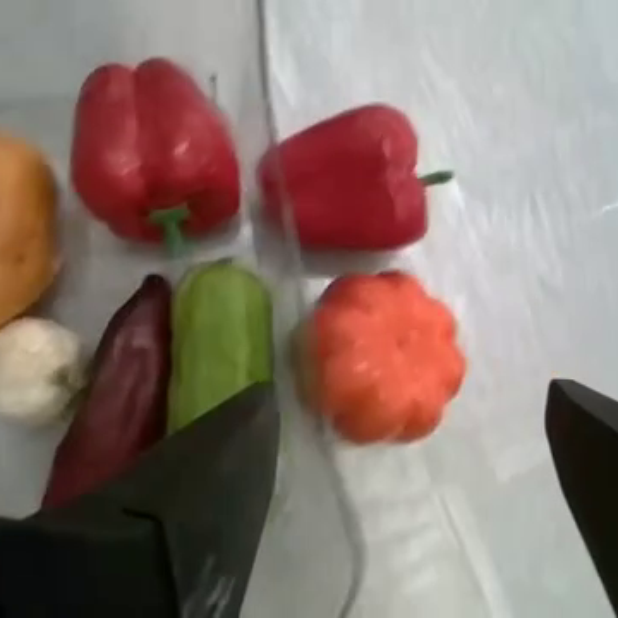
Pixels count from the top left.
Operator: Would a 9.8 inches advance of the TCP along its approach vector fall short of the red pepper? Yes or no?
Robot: No.
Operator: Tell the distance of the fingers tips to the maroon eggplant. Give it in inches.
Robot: It's 6.6 inches.
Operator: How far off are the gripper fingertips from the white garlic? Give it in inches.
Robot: Around 7.4 inches to the white garlic.
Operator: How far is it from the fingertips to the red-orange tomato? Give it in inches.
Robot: approx 4.8 inches
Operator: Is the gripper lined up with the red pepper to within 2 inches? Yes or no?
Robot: No.
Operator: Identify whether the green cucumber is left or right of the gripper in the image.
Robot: From what I can see, left.
